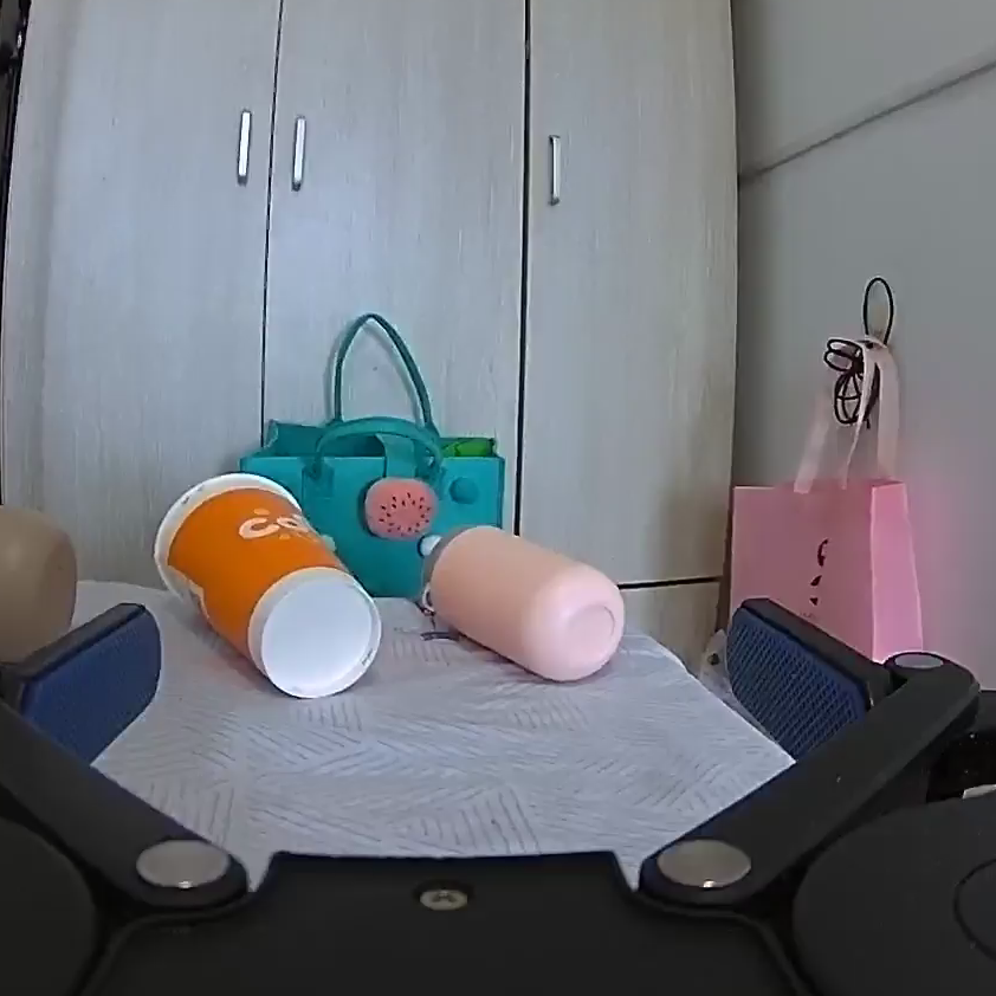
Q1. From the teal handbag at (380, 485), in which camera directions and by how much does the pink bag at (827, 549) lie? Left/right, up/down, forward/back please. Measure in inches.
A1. 19.8 inches right; 3.1 inches down; 0.5 inches back.

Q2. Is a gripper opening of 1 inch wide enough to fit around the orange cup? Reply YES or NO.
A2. NO.

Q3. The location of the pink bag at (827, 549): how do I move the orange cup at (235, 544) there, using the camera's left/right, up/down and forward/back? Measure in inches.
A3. 21.3 inches right; 3.7 inches down; 20.2 inches forward.

